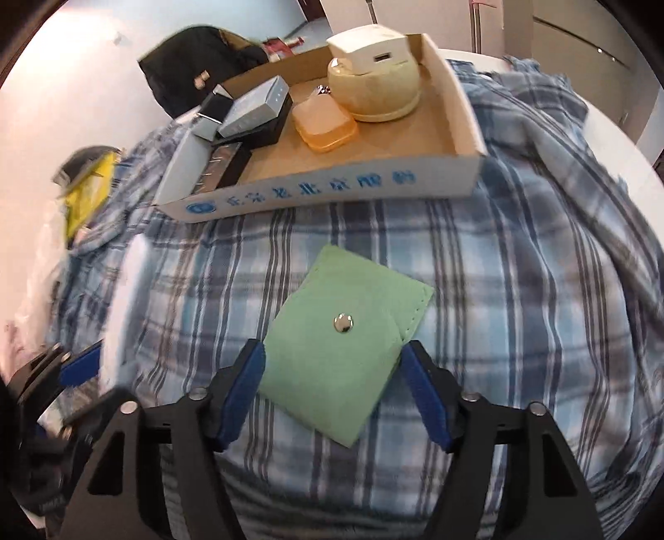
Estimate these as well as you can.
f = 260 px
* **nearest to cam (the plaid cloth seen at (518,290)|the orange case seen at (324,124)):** The plaid cloth
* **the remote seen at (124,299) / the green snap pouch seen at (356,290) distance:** 12.1 cm
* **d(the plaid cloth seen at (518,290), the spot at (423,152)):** 11.1 cm
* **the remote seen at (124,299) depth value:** 9.1 cm
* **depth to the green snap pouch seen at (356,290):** 13.7 cm
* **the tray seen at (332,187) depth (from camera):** 14.4 cm
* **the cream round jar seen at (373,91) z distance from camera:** 14.6 cm
